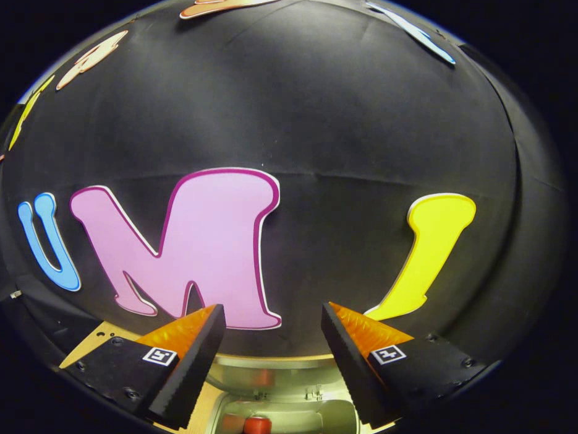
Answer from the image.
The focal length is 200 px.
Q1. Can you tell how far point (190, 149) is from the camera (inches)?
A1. Roughly 7.1 inches.

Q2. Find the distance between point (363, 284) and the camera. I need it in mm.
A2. 260 millimeters, roughly.

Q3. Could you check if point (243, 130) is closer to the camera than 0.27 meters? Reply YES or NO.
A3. YES

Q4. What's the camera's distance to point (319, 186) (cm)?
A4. Roughly 20.3 centimeters.

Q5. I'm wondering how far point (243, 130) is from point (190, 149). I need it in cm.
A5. The distance is about 6.0 centimeters.

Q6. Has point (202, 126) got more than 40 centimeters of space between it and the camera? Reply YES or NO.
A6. NO

